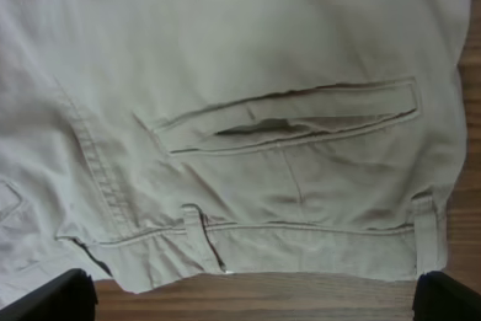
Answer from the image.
Q: Is the measured width of the welt pocket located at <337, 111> below 0.54 inches?
A: Nope.
Q: Please say whether the welt pocket appears left or right of the beige cloth located at <162, 96> in the photo.
A: Right.
